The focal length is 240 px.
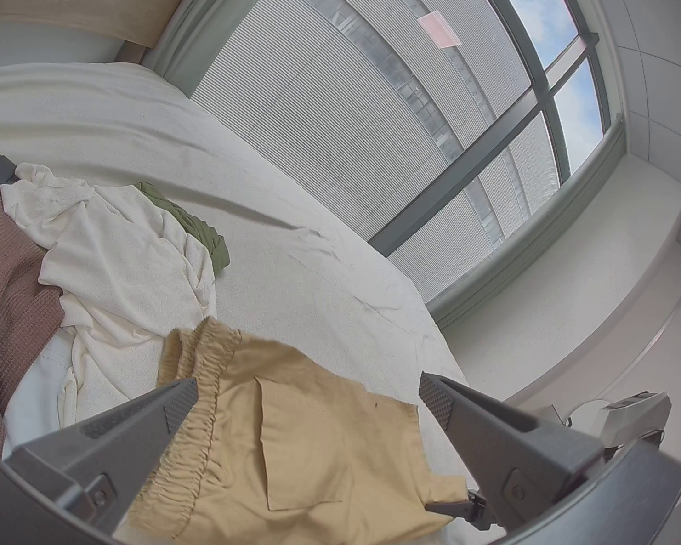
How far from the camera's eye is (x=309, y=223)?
0.760m

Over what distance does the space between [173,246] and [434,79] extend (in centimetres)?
145.4

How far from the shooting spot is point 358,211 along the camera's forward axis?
55.01 inches

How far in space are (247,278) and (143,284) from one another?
19.2 cm

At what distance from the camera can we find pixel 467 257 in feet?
5.568

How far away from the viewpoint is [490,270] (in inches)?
66.44

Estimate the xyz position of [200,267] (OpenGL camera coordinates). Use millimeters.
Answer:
(-154, 4, -234)

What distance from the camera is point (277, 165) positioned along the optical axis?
1.094 meters

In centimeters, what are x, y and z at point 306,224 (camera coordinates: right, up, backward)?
(-10.3, 14.8, -72.5)

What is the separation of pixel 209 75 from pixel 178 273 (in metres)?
1.111

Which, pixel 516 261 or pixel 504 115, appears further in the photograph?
pixel 516 261

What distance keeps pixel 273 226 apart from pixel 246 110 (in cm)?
78.1

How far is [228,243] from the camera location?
0.362 metres

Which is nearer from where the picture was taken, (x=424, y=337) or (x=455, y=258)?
(x=424, y=337)

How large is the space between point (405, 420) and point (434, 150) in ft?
4.558

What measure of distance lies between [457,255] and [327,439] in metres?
1.704

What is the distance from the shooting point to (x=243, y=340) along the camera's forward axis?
7.57 inches

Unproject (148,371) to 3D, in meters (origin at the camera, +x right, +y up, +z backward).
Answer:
(-0.138, -0.076, -0.133)

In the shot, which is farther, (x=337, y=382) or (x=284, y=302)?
(x=284, y=302)

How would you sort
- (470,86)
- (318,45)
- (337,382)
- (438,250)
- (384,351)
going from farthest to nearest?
(438,250), (470,86), (318,45), (384,351), (337,382)

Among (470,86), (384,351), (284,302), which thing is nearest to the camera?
(284,302)

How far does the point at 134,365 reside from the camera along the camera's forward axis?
4.90 inches

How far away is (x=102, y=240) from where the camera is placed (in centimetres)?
13.9
